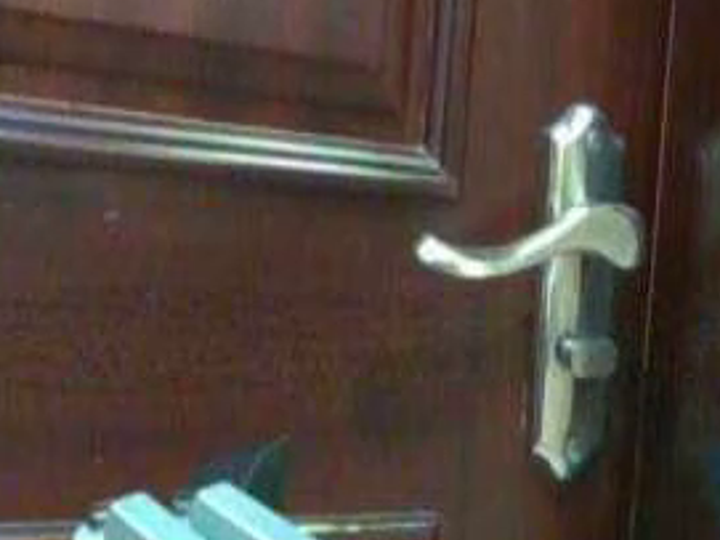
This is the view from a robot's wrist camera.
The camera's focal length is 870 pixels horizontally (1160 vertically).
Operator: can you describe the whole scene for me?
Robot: a dark reddish-brown panelled door fills most of the view, with a shiny metal lever handle on a long backplate and a small turn knob below the lever. the light blue-green tips of the gripper poke in at the bottom left. the picture is a bit blurry.
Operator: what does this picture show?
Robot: it's a close view of a dark brown door with a curved metal lever handle on the right side, and part of a pale teal gripper at the bottom.
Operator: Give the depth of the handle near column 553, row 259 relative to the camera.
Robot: Around 43.1 cm.
